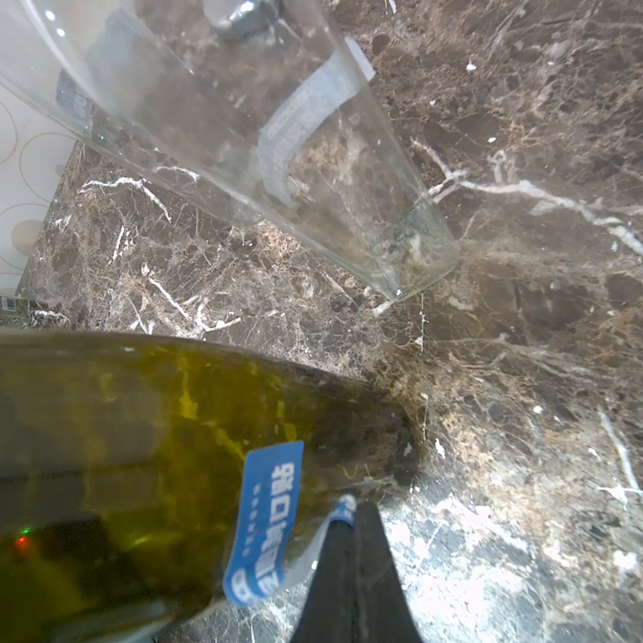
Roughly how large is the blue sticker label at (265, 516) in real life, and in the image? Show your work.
Real size ≈ 4.5 cm
Edges: (249, 607), (278, 444)
Apparent size = √((278 − 249)² + (607 − 444)²) = 166 px
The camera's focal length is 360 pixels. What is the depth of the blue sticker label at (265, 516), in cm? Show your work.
Distance from the camera = focal length × real size / apparent size = 360 × 4.5 / 166 = 9.8 cm
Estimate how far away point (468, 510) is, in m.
0.20
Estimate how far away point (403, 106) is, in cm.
26.5
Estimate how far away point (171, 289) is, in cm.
35.7
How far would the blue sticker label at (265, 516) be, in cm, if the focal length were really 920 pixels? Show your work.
Distance from the camera = focal length × real size / apparent size = 920 × 4.5 / 166 = 24.9 cm
